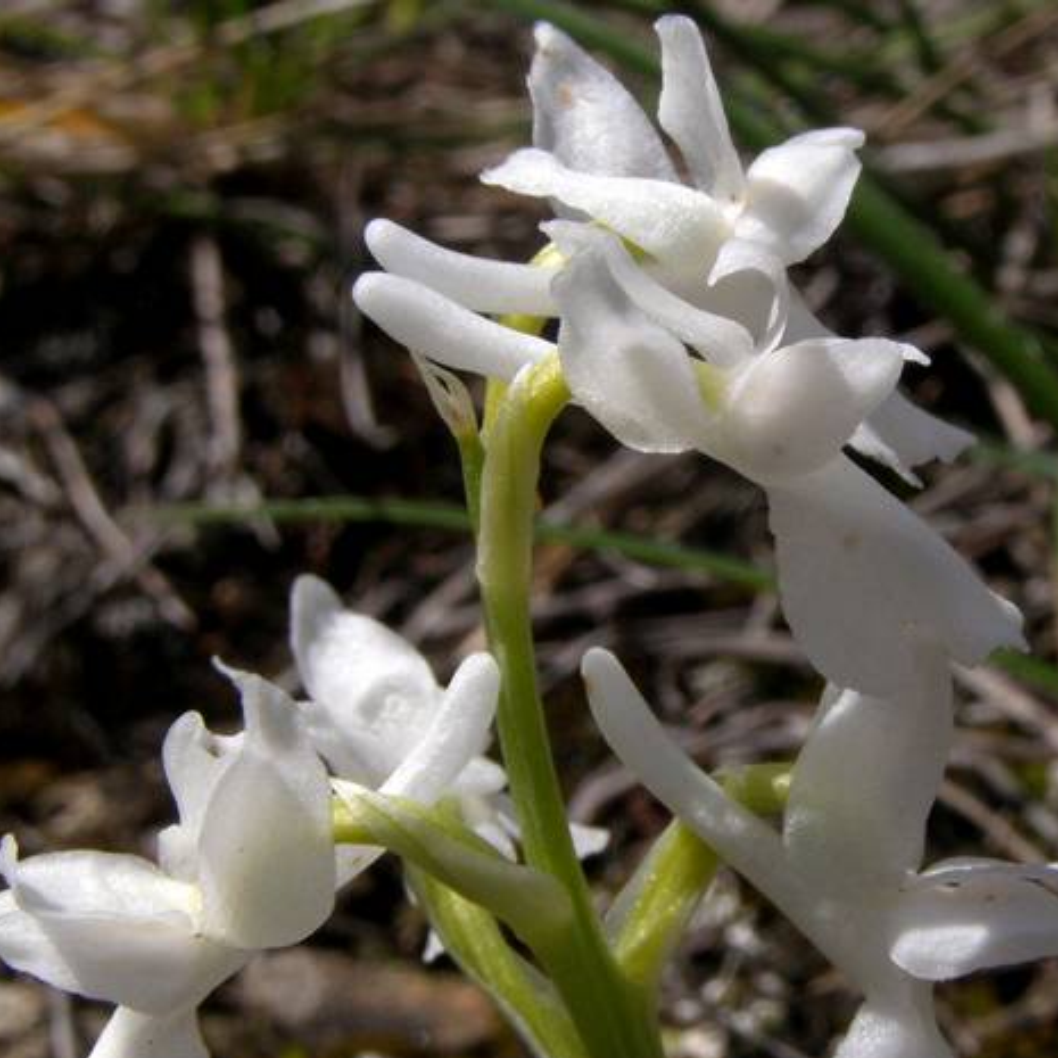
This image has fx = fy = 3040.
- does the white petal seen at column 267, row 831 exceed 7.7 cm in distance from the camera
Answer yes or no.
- Yes
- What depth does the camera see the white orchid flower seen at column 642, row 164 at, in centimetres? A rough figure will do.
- Roughly 13 cm.
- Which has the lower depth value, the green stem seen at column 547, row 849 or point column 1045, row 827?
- It looks like the green stem seen at column 547, row 849 is nearer.
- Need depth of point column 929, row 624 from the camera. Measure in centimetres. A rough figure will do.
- I'd say 12 cm.
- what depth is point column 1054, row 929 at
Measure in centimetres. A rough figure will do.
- That's 12 cm.
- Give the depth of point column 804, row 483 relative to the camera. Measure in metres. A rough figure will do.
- I'd say 0.12 m.
